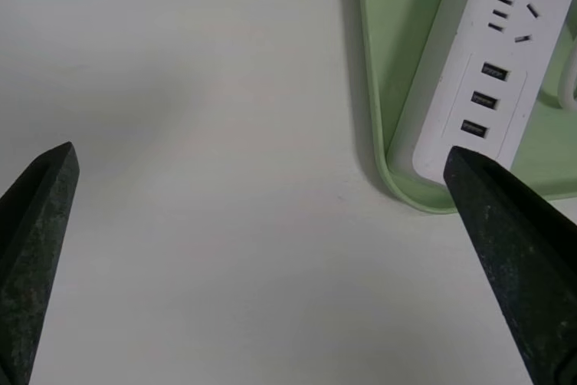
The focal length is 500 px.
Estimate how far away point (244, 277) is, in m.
0.259
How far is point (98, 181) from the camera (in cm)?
25.2
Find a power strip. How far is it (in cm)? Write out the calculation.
Pixel: (506, 1)
Edges: (434, 23), (547, 64)
Span in the image = √((547 − 434)² + (64 − 23)²) = 120 px
Real span ≈ 5.5 cm
Depth = focal length × real span ÷ span in the image = 500 × 5.5 ÷ 120 = 22.9 cm
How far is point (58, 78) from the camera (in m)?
0.249
